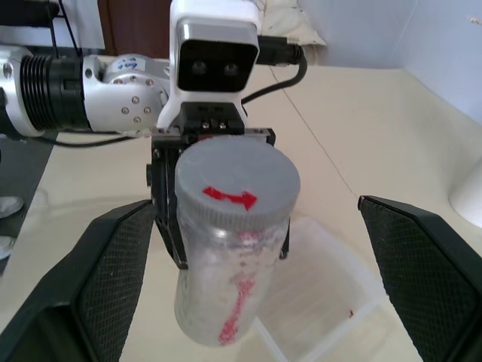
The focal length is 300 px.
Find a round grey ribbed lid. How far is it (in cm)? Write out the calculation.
Position in the image: (238, 185)
Endpoints: (175, 183), (300, 183)
Apparent span = 300 - 175 = 125 px
Real span ≈ 4.4 cm
Depth = focal length · real span / apparent span = 300 · 4.4 / 125 = 10.6 cm
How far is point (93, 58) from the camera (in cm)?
22.1
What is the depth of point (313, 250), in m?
0.334
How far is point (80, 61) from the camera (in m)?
0.218
